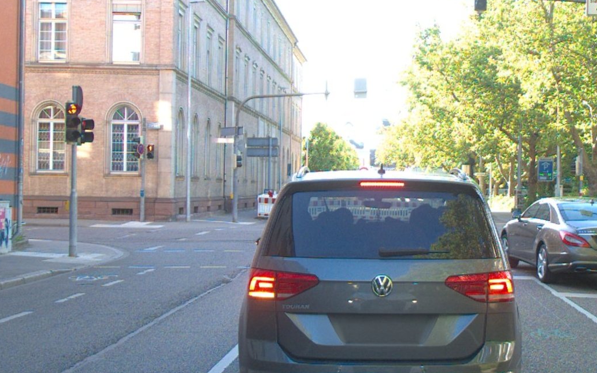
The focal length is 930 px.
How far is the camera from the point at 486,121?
61.1 metres

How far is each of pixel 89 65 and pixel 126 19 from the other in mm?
2402

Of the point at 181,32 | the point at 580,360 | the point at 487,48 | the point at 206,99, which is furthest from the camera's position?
the point at 487,48

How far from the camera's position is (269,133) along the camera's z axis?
65815mm

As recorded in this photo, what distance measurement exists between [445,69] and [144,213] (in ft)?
103

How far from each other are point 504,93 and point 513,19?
42.2 ft

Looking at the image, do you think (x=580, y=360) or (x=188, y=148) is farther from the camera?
(x=188, y=148)

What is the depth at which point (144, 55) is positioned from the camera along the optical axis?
38.6 metres

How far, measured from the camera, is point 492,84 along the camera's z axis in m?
57.7

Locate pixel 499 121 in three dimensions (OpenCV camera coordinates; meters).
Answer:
(14.24, -4.40, 65.42)

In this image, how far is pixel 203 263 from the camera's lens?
63.0ft

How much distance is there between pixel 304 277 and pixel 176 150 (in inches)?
1354

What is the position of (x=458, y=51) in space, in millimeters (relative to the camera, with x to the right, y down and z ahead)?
(10874, -8756, 62804)

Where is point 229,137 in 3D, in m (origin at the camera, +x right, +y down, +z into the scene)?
(-3.69, -2.50, 50.74)

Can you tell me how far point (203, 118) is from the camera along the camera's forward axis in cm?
4465

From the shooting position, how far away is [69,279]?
53.6 ft

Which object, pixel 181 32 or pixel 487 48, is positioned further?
pixel 487 48

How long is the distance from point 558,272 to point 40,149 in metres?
28.4

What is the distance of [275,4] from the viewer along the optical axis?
6481 cm

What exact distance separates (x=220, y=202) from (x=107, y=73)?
12120mm

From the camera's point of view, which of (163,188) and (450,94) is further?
(450,94)

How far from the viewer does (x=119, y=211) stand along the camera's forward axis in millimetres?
38997

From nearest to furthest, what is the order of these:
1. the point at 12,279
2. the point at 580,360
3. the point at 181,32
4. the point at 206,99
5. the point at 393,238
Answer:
the point at 393,238
the point at 580,360
the point at 12,279
the point at 181,32
the point at 206,99
